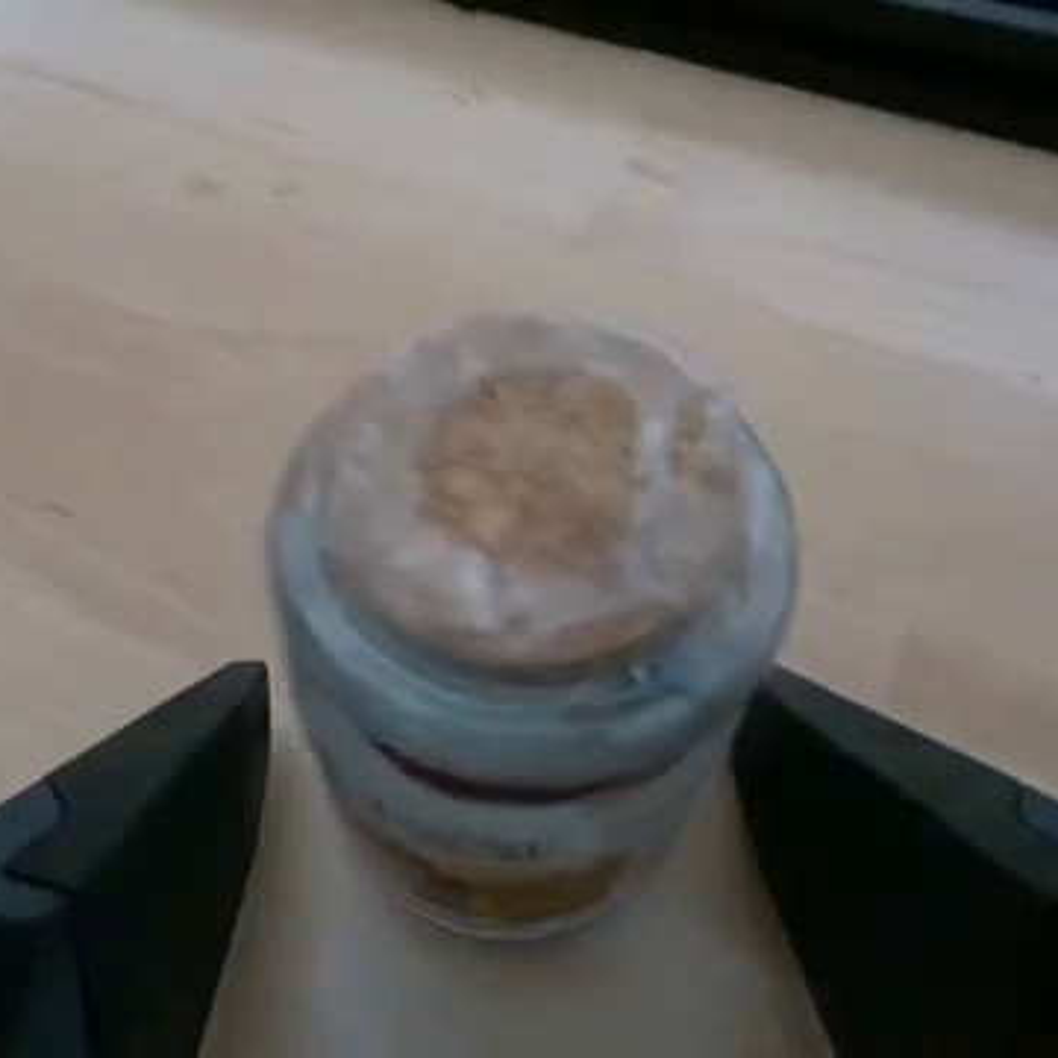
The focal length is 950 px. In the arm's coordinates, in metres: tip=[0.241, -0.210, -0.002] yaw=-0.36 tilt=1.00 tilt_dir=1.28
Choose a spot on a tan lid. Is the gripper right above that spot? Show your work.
Tan lid: pixel (530, 530)
Where the gripper would land: (500, 695)
Error right in the picture: about 0.002 m
Error up in the picture: about -0.011 m (as if seen from straight overhead; perspective puts the point's pixel above the landing spot)
Picture right, in the arm's axes = (cos(yaw), sin(yaw)) = (cos(-0.36), sin(-0.36)) = (0.936, -0.352)
Picture up, in the arm's axes = (-sin(yaw), cos(yaw)) = (0.352, 0.936)
Move = error right * picture right + error up * picture up = 0.002 * (0.936, -0.352) + (-0.011) * (0.352, 0.936) = (-0.002, -0.011) m
New position = tip + move = (0.241, -0.210) + (-0.002, -0.011) = (0.239, -0.221) m
Distance to move = sqrt((-0.002)^2 + (-0.011)^2) = 0.011 m
Lined up (within 0.02 m)? 0.011 < 0.02, so yes
